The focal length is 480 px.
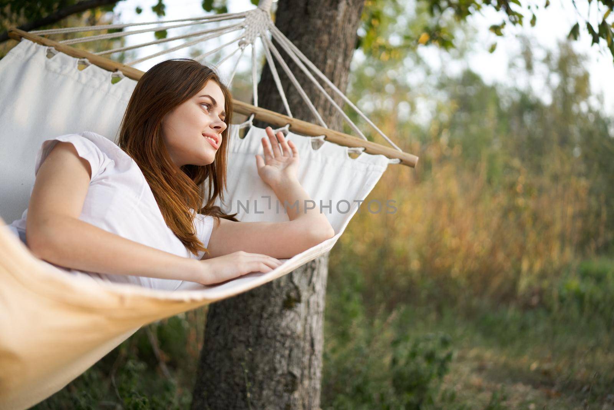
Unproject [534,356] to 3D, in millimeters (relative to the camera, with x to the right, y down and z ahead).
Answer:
(1455, 963, 3061)

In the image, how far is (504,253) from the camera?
13.5 feet

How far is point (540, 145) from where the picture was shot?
852 cm

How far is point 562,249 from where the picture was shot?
437cm

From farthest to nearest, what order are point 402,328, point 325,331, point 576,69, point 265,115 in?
point 576,69 → point 402,328 → point 325,331 → point 265,115

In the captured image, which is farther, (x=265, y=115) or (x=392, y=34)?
(x=392, y=34)

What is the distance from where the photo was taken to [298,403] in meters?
1.80

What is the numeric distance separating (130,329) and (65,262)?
195mm

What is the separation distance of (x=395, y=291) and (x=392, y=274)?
0.14 meters

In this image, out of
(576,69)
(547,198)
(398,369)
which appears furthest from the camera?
(576,69)

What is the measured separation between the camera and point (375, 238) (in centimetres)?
423

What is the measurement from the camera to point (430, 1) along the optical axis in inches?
108

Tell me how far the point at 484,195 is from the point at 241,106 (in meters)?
3.35

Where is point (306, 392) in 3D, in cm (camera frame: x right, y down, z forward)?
(0, 71, 182)

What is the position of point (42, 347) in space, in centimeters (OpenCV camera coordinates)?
(-44, 24, 80)

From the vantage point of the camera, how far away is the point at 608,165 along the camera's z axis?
5.38 meters

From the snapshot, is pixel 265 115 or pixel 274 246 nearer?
pixel 274 246

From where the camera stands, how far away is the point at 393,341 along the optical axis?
8.21 feet

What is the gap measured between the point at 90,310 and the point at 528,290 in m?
4.03

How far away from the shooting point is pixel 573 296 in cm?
384

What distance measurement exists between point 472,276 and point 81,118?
136 inches

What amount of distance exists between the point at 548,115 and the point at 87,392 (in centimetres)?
867
